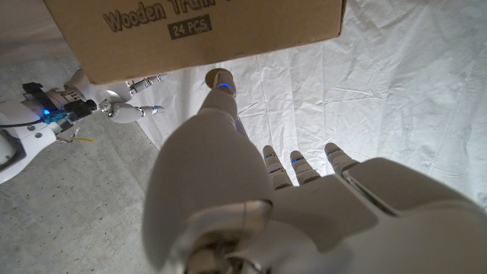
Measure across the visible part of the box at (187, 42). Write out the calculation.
True size ≈ 18.4 cm
Endpoints: (67, 42), (313, 42)
Size in pixels = 313 − 67 = 246 px
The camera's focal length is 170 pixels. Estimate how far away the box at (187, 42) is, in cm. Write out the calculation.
Depth = focal length × true size / size in pixels = 170 × 18.4 / 246 = 12.7 cm
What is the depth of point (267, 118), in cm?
77.2
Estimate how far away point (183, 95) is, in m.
0.816
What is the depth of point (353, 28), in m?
0.542
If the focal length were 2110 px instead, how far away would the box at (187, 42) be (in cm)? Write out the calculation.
Depth = focal length × true size / size in pixels = 2110 × 18.4 / 246 = 157.8 cm
